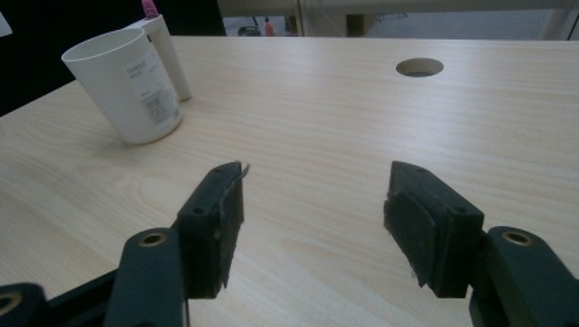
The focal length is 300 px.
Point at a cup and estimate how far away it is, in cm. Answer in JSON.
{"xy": [114, 63], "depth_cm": 25.5}
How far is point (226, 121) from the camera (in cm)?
31.9
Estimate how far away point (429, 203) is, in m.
0.078
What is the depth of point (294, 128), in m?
0.288
